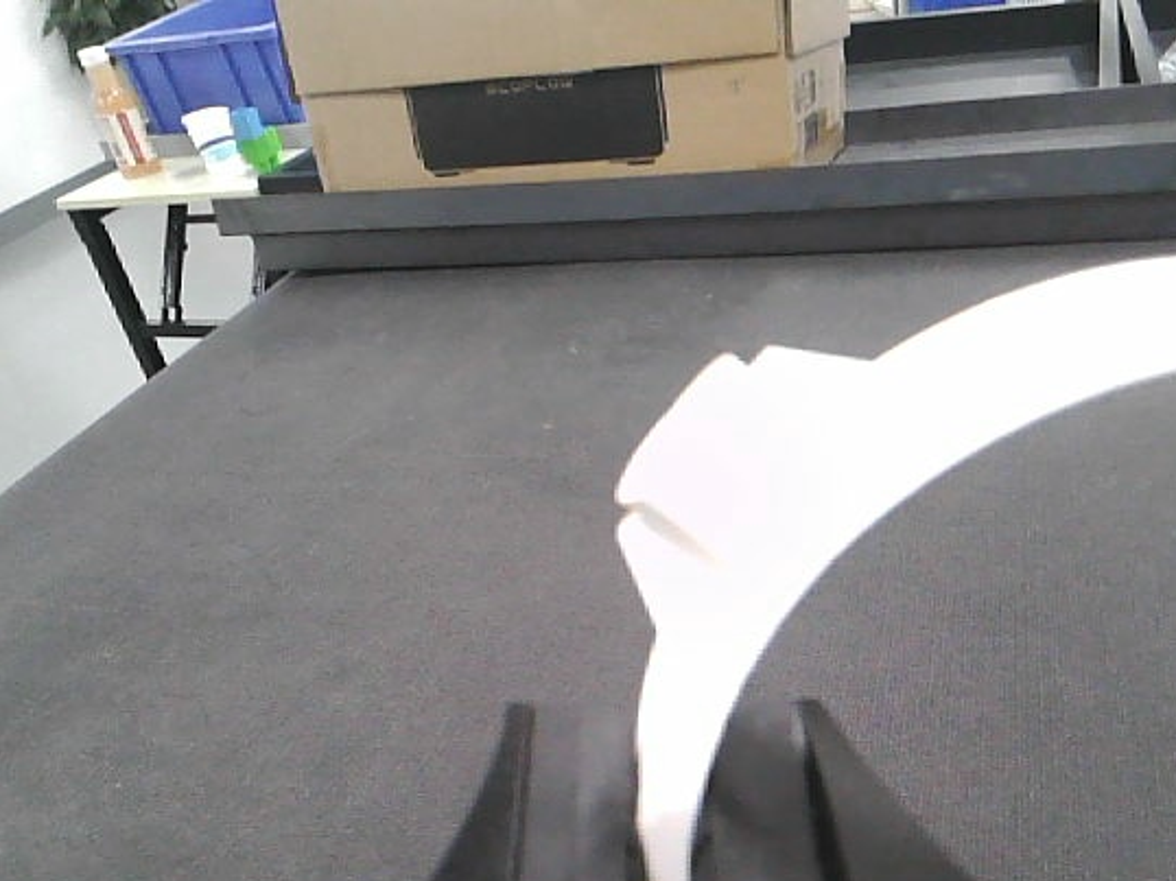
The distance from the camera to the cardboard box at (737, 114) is eighty-nine centimetres.
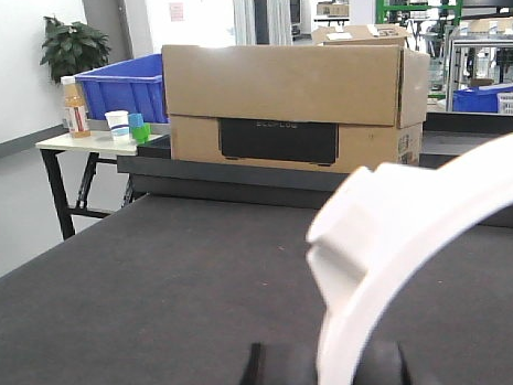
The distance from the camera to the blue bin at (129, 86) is one hundred sixty-seven centimetres.
